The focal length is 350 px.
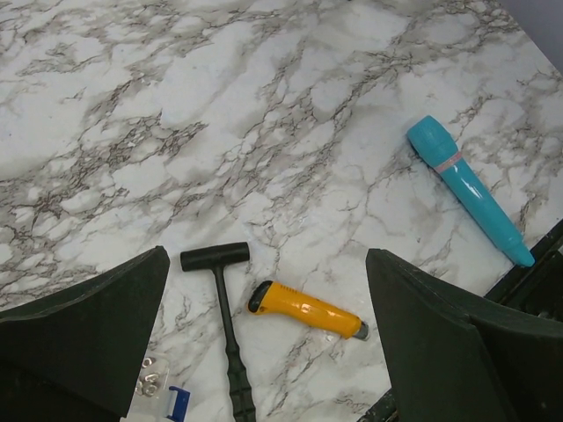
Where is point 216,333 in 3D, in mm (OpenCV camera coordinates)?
(-71, 126, 365)

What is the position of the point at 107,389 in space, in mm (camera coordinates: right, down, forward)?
(-52, 51, 100)

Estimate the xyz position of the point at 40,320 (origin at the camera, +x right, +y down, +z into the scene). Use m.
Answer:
(-0.054, 0.024, 0.076)

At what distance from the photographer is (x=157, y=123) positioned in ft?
1.346

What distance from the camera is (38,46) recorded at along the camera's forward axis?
1.332 ft

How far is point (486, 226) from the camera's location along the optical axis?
1.459ft

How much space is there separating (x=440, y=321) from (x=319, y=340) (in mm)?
324

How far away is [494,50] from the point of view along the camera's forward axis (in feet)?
1.821

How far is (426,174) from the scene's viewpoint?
467mm

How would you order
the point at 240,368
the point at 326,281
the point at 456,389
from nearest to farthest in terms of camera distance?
the point at 456,389 → the point at 240,368 → the point at 326,281

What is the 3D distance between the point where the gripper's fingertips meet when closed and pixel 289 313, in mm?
234

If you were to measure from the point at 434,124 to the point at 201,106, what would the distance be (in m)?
0.296

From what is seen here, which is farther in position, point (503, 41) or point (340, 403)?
point (503, 41)

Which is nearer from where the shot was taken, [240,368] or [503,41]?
[240,368]

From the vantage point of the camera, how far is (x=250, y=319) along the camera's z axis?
0.375 m

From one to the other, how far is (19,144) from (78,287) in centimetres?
37.0

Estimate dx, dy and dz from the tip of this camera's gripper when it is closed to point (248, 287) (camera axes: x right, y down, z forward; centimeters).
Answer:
(-3.3, 6.2, 23.4)

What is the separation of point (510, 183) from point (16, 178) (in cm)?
62.7

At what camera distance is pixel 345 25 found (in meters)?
0.506

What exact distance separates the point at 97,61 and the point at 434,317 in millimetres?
475

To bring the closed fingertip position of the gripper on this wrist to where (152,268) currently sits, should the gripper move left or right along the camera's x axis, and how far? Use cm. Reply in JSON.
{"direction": "left", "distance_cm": 4.5}

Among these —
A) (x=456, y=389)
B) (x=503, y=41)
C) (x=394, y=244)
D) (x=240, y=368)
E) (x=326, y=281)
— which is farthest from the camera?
(x=503, y=41)

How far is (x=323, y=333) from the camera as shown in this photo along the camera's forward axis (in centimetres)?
38.7

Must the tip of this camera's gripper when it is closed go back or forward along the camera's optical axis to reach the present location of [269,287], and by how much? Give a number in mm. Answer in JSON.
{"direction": "forward", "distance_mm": 215}

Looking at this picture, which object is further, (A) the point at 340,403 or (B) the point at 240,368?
(A) the point at 340,403

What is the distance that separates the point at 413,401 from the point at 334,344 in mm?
302

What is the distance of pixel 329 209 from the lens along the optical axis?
42.6cm
